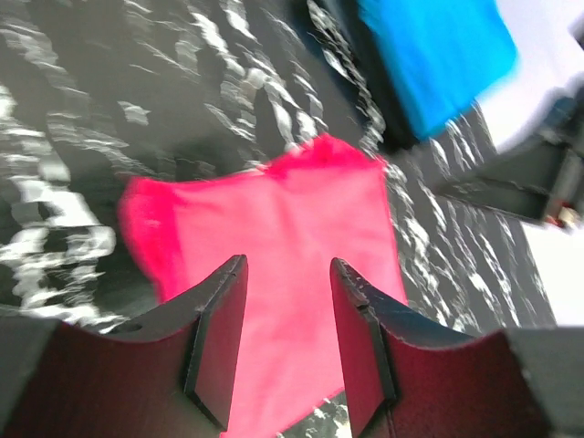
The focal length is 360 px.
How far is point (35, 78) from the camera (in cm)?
22.6
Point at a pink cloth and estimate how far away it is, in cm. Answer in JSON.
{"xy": [313, 209], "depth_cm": 30.4}
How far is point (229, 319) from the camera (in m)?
0.114
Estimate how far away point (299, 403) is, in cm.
26.8
